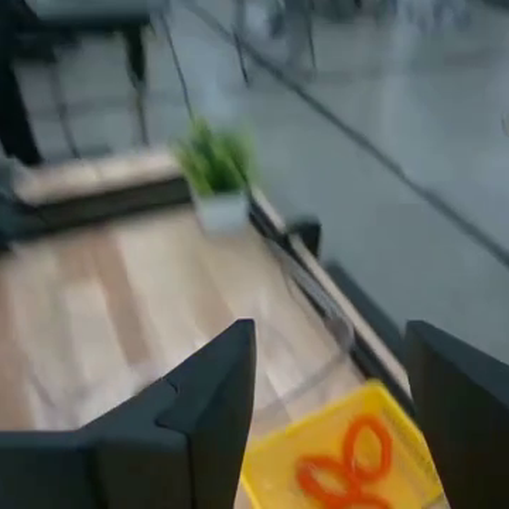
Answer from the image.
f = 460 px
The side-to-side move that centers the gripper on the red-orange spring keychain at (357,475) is 5.2 cm to the right.
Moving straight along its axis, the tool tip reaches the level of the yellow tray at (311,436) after 24.0 cm.
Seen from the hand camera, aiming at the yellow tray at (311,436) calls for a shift down.
